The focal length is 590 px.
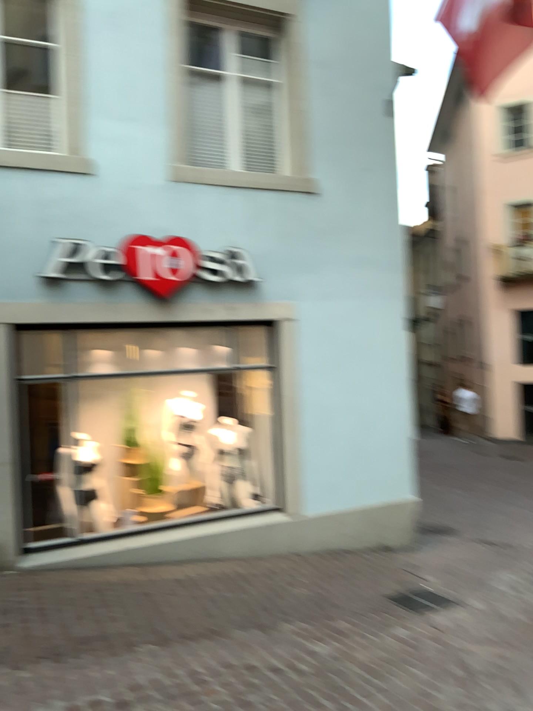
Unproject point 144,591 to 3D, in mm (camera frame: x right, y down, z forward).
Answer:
(-865, 1744, 4238)

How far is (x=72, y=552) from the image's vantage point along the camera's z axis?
473 cm

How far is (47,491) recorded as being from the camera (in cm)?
469

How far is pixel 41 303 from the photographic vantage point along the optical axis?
15.1 feet

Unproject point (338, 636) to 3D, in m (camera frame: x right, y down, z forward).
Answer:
(0.47, 1.84, 3.79)

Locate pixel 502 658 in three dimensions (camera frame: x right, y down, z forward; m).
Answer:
(1.45, 1.90, 3.63)

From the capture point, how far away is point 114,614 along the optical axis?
3.82 m

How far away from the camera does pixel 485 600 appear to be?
4676 millimetres

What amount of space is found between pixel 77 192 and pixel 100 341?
122cm

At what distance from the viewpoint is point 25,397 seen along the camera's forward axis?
4.57 meters

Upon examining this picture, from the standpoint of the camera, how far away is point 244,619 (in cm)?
393

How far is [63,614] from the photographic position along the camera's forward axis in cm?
375

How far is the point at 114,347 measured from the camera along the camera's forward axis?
4961 mm

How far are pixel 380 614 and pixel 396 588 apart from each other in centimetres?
63
